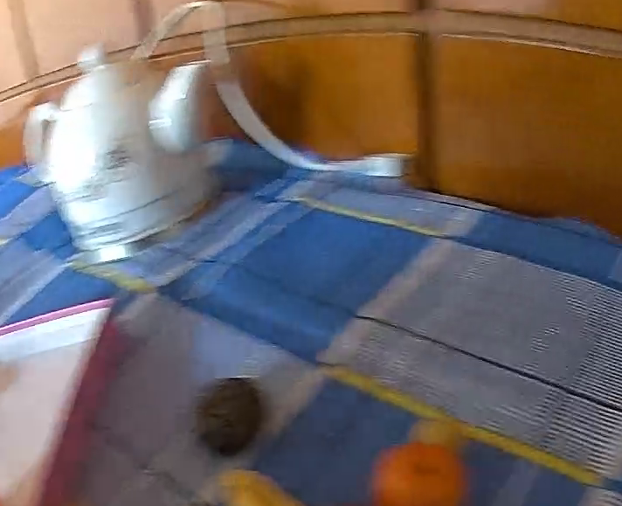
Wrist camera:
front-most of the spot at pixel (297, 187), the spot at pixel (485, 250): the spot at pixel (485, 250)
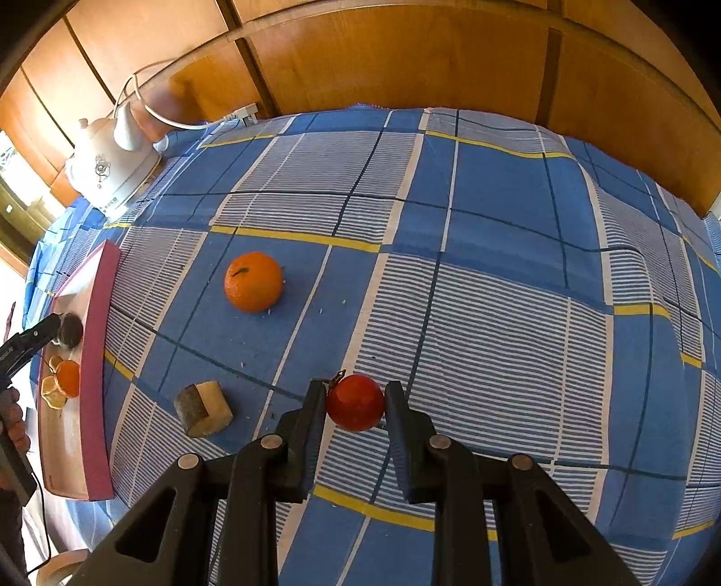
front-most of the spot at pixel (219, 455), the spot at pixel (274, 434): the spot at pixel (274, 434)
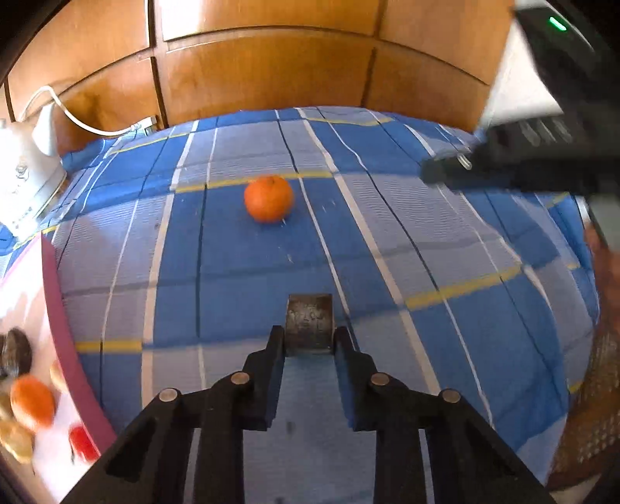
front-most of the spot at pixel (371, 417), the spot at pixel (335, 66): the spot at pixel (371, 417)
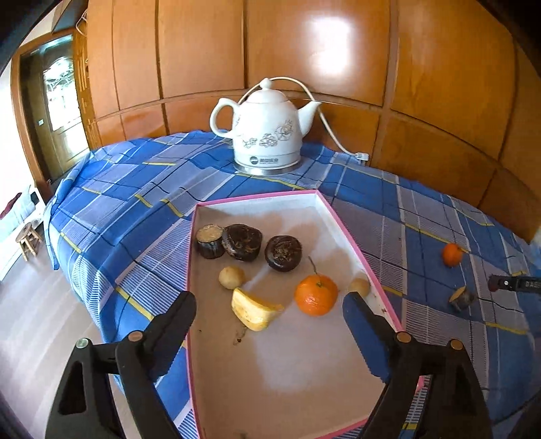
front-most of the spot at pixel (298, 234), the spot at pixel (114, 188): the spot at pixel (298, 234)
